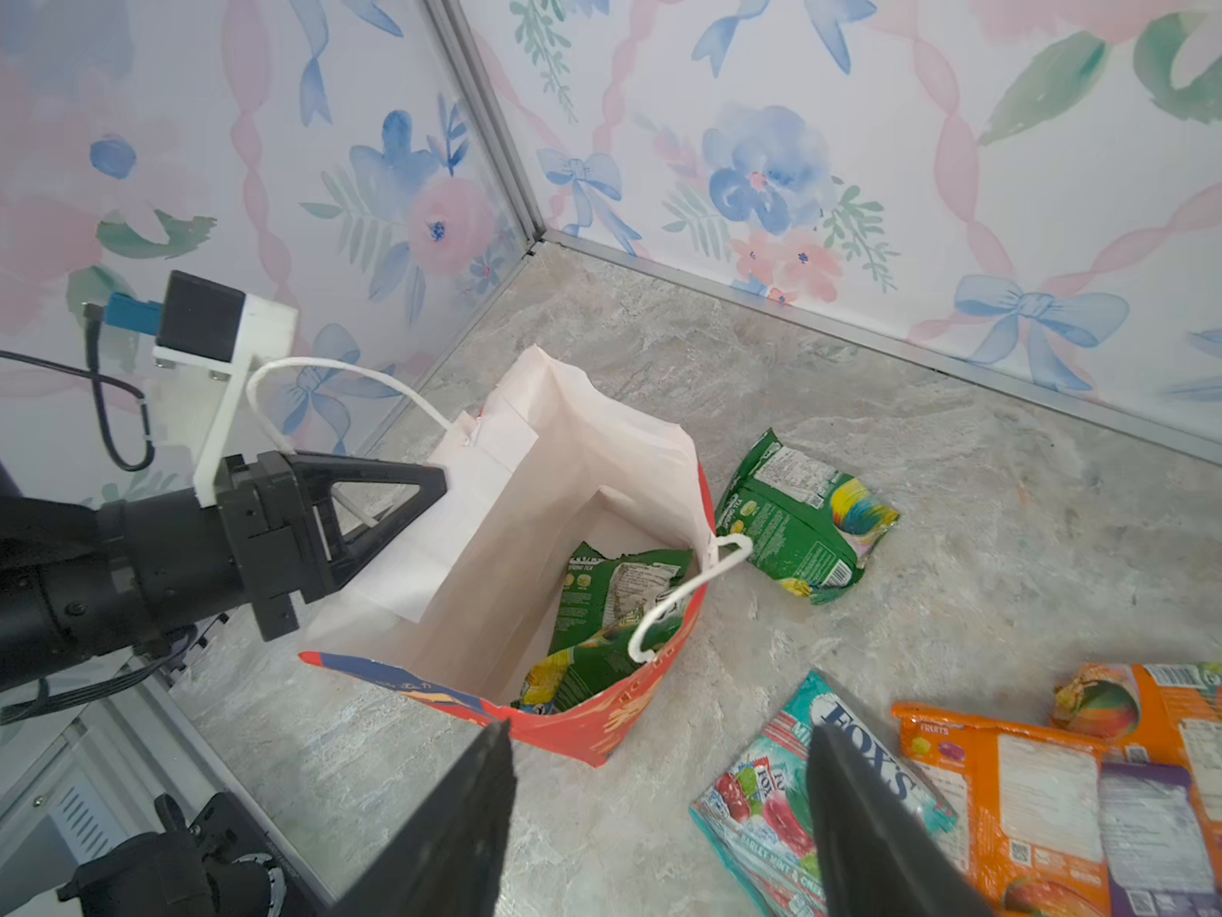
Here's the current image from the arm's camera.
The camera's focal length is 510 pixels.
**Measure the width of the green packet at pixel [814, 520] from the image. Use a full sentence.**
The width of the green packet at pixel [814, 520] is 148 millimetres.

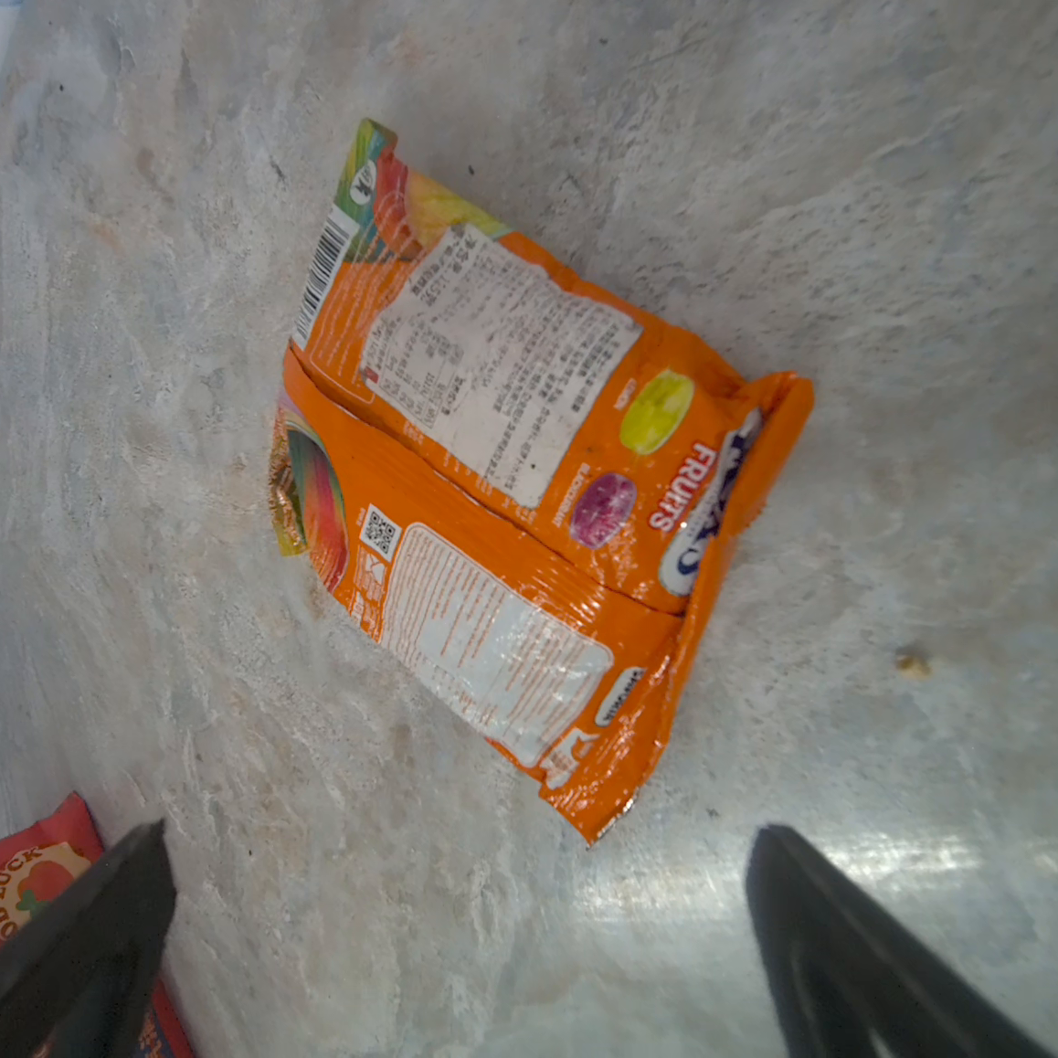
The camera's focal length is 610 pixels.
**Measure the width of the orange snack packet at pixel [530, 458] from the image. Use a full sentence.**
The width of the orange snack packet at pixel [530, 458] is 129 millimetres.

